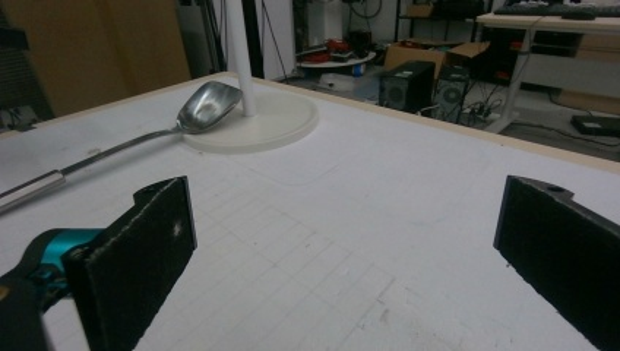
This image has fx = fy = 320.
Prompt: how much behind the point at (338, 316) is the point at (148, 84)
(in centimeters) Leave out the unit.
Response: 166

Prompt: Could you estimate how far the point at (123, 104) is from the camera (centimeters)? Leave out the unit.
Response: 60

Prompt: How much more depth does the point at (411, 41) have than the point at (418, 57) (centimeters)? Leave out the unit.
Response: 37

